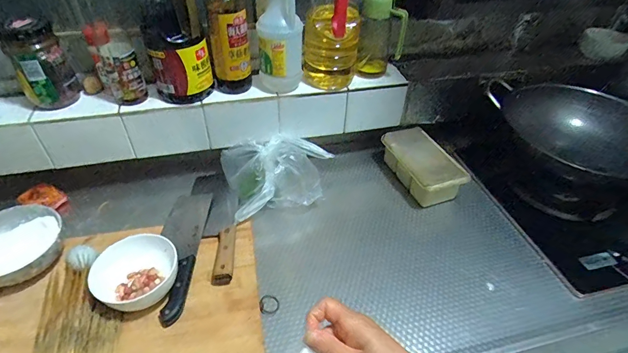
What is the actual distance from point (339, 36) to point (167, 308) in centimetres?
56.5

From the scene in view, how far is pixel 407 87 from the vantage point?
83.1 cm

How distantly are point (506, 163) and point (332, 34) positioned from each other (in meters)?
0.553

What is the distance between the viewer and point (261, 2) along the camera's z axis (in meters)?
0.743

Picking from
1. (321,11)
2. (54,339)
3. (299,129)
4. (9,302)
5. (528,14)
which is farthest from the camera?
(528,14)

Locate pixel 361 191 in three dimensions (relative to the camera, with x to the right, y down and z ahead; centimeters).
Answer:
(10.9, 3.3, 84.6)

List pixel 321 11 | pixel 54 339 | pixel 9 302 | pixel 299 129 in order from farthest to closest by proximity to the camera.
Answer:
pixel 299 129 → pixel 321 11 → pixel 9 302 → pixel 54 339

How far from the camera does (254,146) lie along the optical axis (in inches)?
31.08

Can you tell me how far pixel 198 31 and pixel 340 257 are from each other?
19.39 inches

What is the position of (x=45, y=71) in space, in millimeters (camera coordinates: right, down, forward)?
(-473, -186, 646)

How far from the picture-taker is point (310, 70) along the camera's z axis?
782 millimetres

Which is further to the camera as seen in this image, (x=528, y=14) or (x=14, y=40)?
(x=528, y=14)

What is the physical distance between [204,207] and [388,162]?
45.1cm

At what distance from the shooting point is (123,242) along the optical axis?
1.980 feet

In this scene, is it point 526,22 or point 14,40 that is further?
point 526,22

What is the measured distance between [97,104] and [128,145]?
3.83 inches

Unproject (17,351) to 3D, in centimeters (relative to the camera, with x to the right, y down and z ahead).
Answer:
(-43.4, 25.7, 53.7)

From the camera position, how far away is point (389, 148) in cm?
86.0

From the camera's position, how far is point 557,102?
88.7cm

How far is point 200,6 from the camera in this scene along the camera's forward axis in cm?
65.6

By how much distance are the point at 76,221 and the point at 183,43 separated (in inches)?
16.77

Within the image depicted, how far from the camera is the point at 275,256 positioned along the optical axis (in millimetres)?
706
